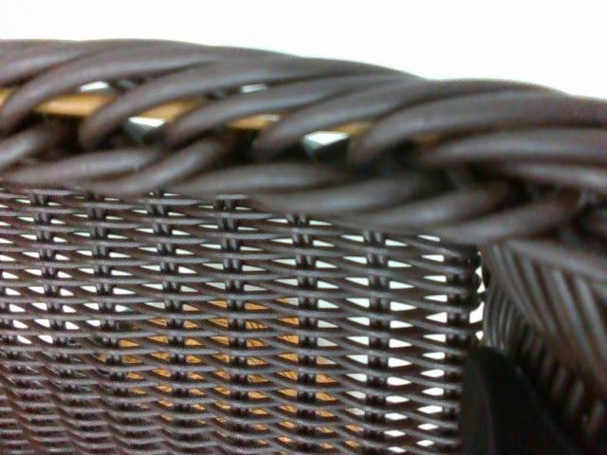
Q1. Now find how far the surface at (599, 24) is from the surface at (488, 361).
A1. around 23.6 cm

Q2. Looking at this photo, what's the depth of the surface at (495, 30)?
A2. around 30.9 cm

Q3. At what distance from the camera does the surface at (568, 373) appear?
A3. around 10.6 cm

Q4. I'd like the distance from the camera to the surface at (493, 56).
A4. around 31.3 cm

